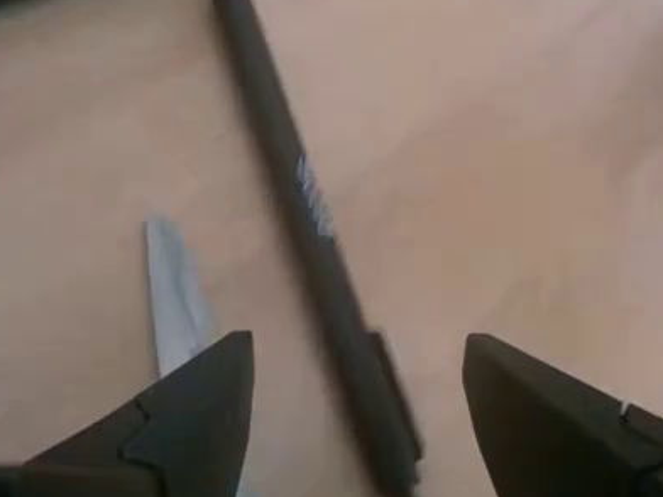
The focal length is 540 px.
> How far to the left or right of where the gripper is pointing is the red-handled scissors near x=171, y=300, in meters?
0.038 meters to the left
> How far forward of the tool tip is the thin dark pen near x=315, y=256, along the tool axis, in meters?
0.023 meters
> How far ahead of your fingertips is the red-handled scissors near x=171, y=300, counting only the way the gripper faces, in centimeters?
0.8 centimeters
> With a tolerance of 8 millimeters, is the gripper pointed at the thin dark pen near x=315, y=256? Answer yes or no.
no
